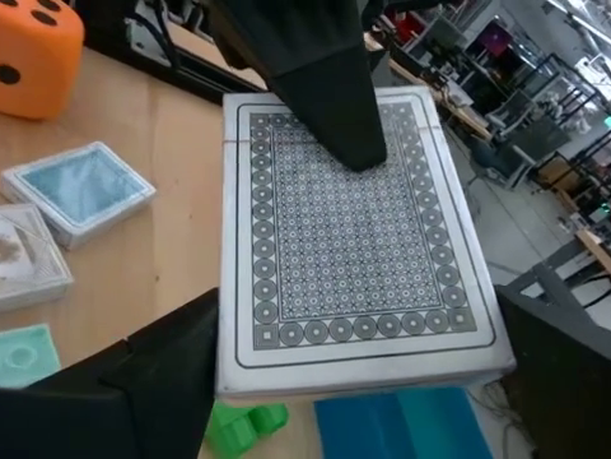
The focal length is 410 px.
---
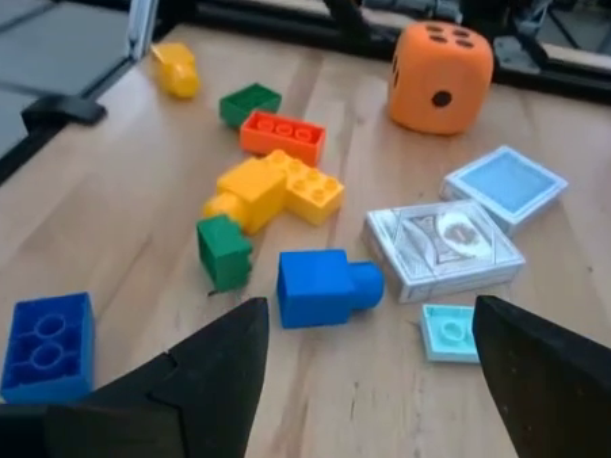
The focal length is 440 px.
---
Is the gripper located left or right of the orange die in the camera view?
left
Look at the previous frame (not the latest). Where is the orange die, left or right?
left
